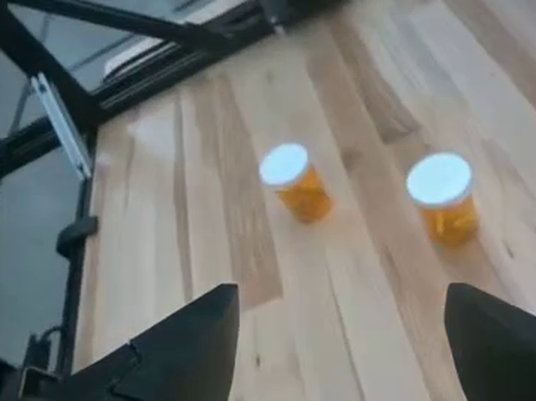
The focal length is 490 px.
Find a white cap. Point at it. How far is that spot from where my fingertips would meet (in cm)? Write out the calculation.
Where the fingertips would meet: pixel (343, 301), depth ~ 10.9 cm
White cap: pixel (439, 175), depth ~ 34.6 cm
Ahead = object depth - fingertip depth = 34.6 - 10.9 = 23.7 cm
Right of the fingertips ~ 9.1 cm
Down from the fingertips ~ -4.9 cm
Total distance = sqrt(ahead**2 + right**2 + down**2) = sqrt(23.7**2 + 9.1**2 + (-4.9)**2) = 25.9 cm
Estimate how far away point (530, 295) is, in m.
0.340
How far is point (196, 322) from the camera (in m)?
0.083
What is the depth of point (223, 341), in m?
0.091
